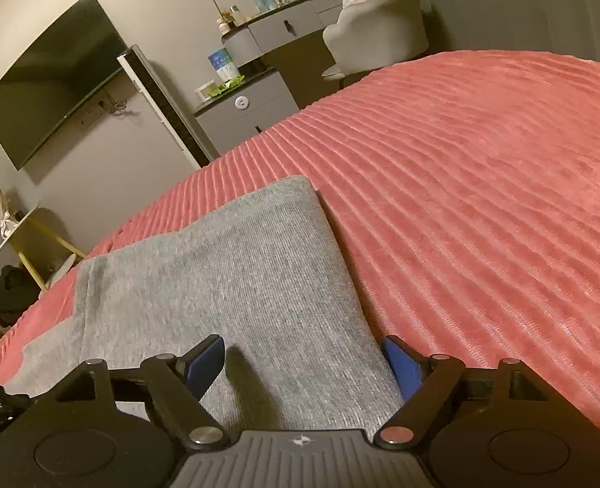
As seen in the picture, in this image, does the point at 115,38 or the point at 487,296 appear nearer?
the point at 487,296

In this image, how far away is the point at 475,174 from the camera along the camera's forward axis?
209 millimetres

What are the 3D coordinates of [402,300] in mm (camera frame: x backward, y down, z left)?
(-168, 30, -55)

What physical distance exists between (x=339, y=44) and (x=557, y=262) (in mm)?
1261

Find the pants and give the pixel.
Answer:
(228, 283)

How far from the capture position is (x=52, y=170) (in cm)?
162.8

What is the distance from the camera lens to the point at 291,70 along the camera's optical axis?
1.34 meters

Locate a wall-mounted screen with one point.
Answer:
[51, 78]

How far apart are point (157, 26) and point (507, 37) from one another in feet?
5.32

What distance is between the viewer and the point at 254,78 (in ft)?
4.25

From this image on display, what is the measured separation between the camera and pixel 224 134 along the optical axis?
1369 mm

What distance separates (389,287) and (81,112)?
206.9 centimetres

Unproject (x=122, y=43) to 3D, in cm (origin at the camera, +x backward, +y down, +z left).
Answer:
(-132.3, -109.8, 94.7)

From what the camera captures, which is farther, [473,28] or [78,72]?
[78,72]

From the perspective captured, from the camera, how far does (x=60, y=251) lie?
1859mm

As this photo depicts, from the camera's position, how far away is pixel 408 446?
0.05 metres

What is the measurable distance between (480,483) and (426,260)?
0.15 metres

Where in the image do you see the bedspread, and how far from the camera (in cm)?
[492,186], 19.2 cm

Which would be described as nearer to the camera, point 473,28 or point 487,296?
point 487,296

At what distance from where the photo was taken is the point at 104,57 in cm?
133.3
